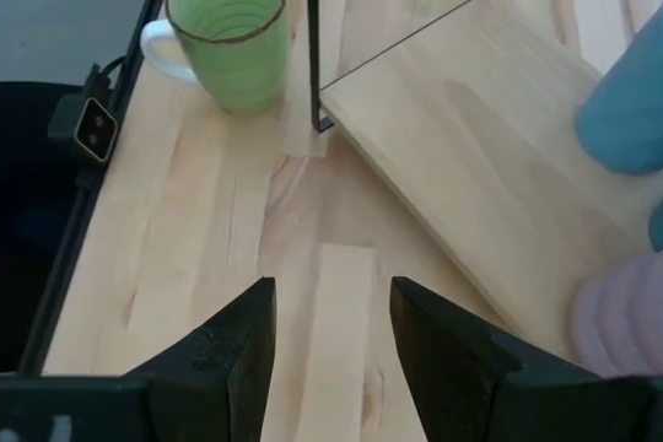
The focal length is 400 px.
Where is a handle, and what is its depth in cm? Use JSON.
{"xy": [157, 31], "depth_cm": 30.0}
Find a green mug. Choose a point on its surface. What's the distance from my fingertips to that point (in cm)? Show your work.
Where the fingertips would meet: at (339, 291), depth ≈ 10.9 cm
Green mug: at (236, 55), depth ≈ 28.6 cm
Ahead = object depth - fingertip depth = 28.6 - 10.9 = 17.7 cm
Right of the fingertips ≈ -5.7 cm
Down from the fingertips ≈ -13.9 cm
Straight-line distance = √(ahead² + right² + down²) = √(17.7² + (-5.7)² + (-13.9)²) = 23.2 cm
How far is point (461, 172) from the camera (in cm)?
29.4
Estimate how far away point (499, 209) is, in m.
0.282
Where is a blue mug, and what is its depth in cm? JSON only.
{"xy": [637, 114], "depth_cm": 24.5}
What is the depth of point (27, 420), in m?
0.035
